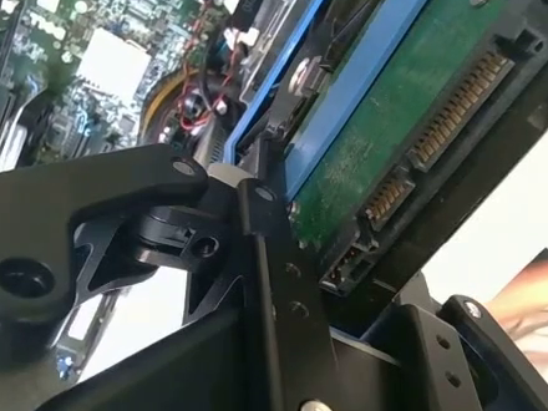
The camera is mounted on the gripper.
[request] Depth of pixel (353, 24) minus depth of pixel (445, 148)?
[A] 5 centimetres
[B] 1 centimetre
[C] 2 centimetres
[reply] A
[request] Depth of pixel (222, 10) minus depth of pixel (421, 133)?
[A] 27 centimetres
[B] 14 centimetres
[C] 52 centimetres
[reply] A
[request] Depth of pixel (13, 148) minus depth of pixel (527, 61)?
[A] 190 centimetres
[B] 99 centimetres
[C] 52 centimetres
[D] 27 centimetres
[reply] D
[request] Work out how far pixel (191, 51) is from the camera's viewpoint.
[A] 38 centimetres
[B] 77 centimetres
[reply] A
